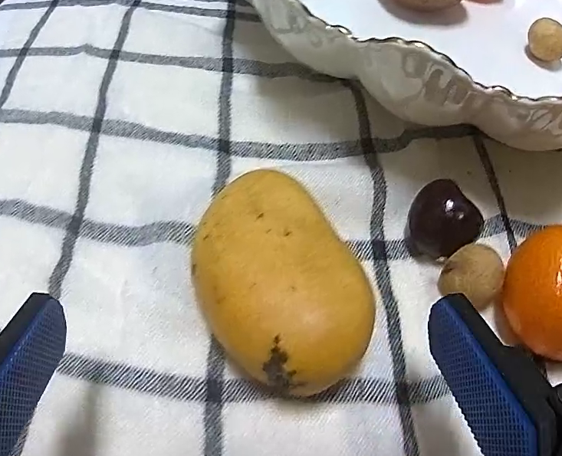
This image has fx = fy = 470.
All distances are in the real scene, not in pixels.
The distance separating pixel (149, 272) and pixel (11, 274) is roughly 2.2 inches.
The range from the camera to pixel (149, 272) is 6.4 inches.
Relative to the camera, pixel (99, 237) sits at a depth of 6.6 inches.
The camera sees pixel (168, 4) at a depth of 10.1 inches.
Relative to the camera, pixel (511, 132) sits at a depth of 6.3 inches.
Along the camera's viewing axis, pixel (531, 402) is 2.9 inches out.
